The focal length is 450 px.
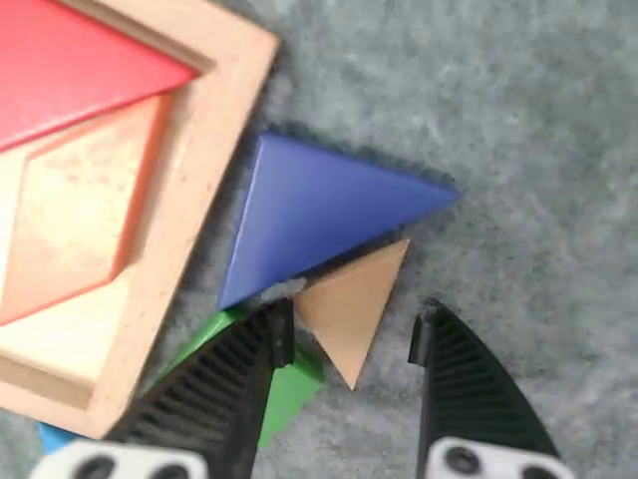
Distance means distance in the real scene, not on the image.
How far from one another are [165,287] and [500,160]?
89mm

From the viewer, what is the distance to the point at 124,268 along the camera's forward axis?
0.377 ft

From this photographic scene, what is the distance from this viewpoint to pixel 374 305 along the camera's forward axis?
4.56 inches

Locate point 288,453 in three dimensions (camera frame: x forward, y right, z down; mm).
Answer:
(146, -13, 69)

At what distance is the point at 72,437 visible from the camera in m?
0.133

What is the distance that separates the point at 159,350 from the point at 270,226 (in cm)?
5.4

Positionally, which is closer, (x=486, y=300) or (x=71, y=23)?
(x=71, y=23)

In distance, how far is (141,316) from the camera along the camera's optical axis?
11.6 cm

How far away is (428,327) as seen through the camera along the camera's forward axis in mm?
112

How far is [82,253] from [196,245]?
0.087 ft

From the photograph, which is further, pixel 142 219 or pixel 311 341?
pixel 311 341

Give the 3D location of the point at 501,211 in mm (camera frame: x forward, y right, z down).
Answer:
(115, 44, -7)

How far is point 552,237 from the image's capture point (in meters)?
0.118

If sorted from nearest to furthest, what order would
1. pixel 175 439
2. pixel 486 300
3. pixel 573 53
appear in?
pixel 175 439 → pixel 573 53 → pixel 486 300

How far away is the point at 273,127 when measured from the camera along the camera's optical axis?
0.349ft

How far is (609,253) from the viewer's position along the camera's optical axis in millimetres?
120

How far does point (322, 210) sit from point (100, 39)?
0.058m
